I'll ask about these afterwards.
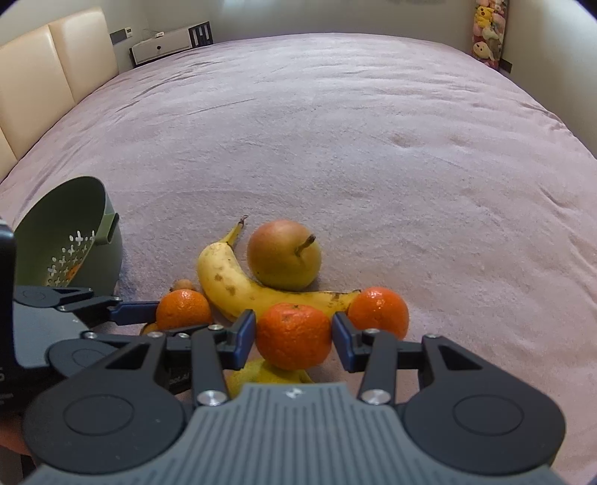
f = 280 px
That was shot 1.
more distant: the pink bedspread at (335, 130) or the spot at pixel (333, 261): pink bedspread at (335, 130)
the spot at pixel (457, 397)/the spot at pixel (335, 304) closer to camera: spot at pixel (457, 397)
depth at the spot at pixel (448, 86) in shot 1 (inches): 21.4
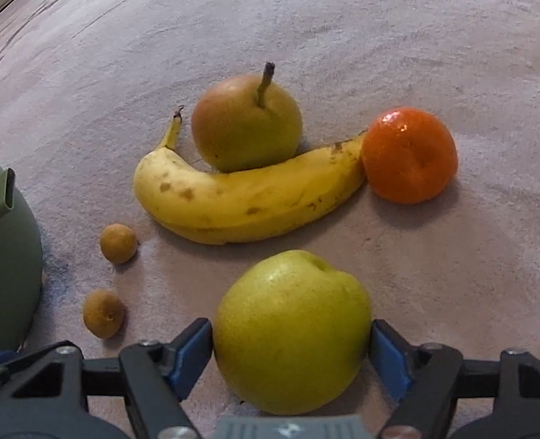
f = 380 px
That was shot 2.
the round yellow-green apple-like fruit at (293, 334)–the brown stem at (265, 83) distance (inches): 4.5
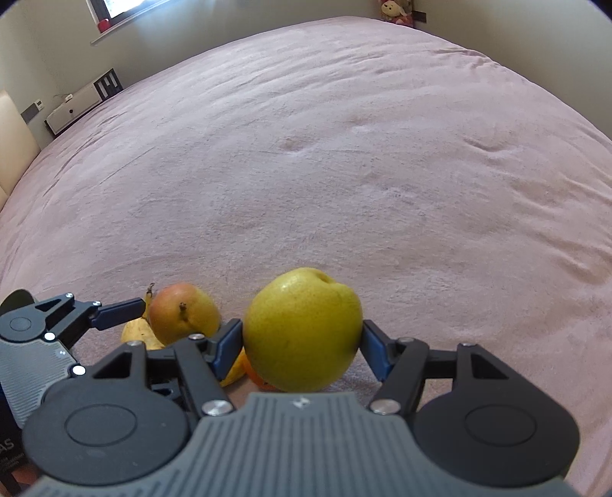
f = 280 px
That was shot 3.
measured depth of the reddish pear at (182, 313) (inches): 8.0
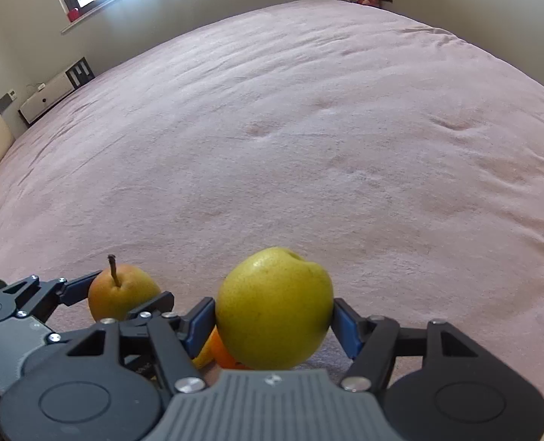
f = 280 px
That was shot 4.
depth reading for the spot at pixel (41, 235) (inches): 15.7
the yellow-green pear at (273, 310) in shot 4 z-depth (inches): 4.3
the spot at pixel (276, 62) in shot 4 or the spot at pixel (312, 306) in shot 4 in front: spot at pixel (312, 306) in shot 4
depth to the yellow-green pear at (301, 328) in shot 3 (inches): 4.4
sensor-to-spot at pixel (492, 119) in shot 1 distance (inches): 17.1
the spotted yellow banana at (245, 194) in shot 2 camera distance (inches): 7.3
